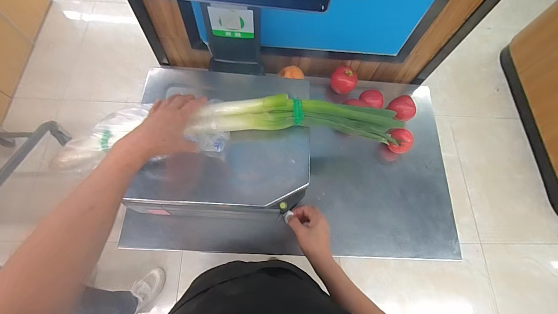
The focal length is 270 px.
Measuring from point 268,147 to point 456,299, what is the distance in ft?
4.57

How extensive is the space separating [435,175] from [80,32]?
7.124ft

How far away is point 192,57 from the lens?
2.423ft

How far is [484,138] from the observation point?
1.70 metres

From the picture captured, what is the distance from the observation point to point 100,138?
0.49m

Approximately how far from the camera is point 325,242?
0.50 m

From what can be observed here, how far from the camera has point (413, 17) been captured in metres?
0.61

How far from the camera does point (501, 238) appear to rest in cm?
137.6

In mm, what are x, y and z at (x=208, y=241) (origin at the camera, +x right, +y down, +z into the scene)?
(-161, 195, 610)

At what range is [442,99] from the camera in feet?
5.61

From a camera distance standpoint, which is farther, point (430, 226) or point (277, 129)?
point (430, 226)

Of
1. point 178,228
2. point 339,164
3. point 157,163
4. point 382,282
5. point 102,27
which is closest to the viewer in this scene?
point 157,163

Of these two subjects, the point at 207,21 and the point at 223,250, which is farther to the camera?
the point at 223,250

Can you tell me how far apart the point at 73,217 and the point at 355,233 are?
1.798 feet

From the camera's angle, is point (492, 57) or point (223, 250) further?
point (492, 57)

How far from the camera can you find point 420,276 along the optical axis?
1333 millimetres

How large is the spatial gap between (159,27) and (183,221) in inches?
18.50

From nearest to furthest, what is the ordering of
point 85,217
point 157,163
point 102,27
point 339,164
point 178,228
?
point 85,217
point 157,163
point 178,228
point 339,164
point 102,27

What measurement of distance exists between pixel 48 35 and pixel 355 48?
6.698 feet

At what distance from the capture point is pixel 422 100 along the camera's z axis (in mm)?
762

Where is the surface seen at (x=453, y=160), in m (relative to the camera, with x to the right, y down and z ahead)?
(1.026, 0.023, 1.567)

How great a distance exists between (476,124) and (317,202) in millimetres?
1618

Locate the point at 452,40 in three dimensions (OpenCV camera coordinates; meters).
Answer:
(0.428, -0.288, 0.656)
